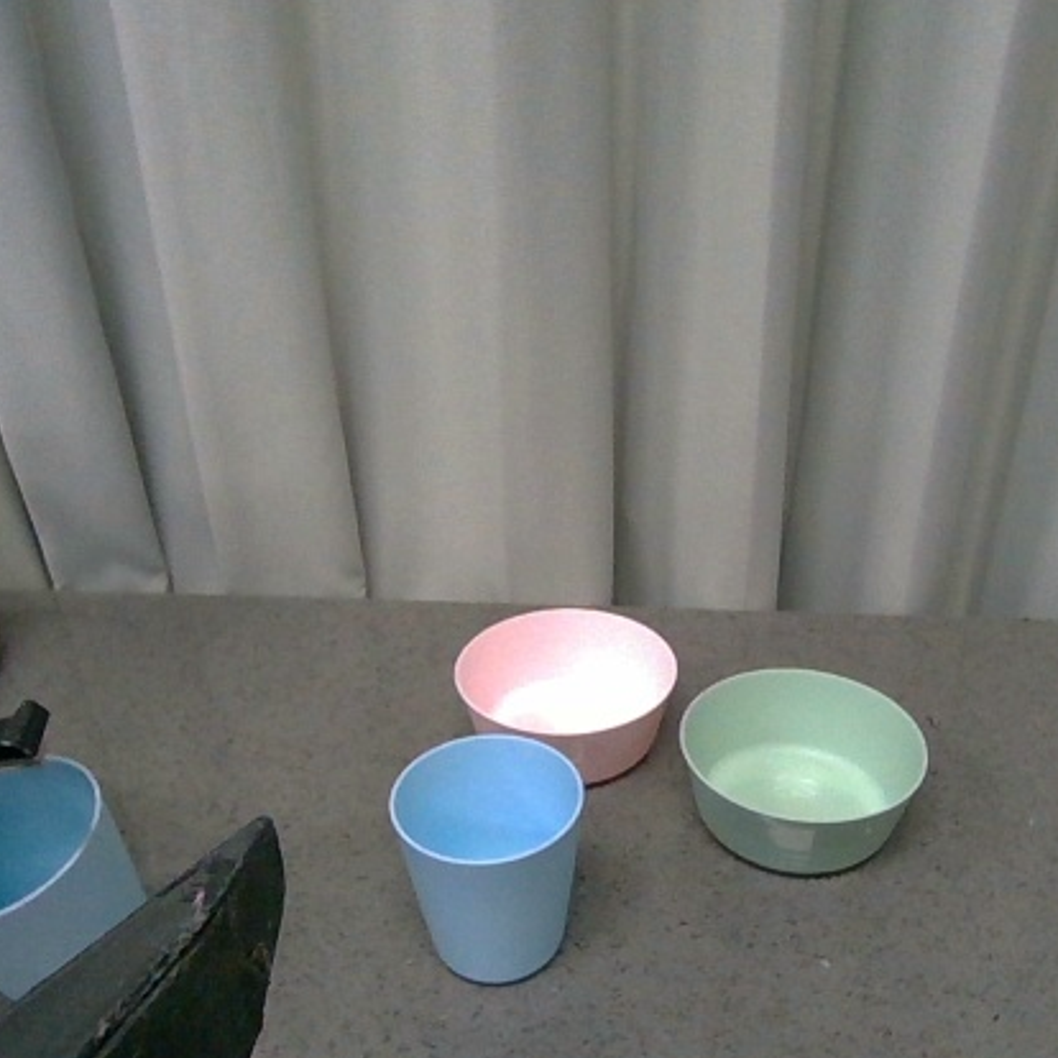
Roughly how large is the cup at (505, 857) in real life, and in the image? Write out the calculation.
Physical size ≈ 10.0 cm
Opposite edges: (467, 738), (540, 967)
Size in the image = √((540 − 467)² + (967 − 738)²) = 240 px
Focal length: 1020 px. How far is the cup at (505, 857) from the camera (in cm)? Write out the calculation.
Depth = focal length × physical size / size in the image = 1020 × 10.0 / 240 = 42.5 cm
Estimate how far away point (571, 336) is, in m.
0.609
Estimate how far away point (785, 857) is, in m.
0.467
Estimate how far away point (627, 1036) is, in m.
0.405
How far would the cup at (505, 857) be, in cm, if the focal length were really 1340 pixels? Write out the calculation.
Depth = focal length × physical size / size in the image = 1340 × 10.0 / 240 = 55.8 cm
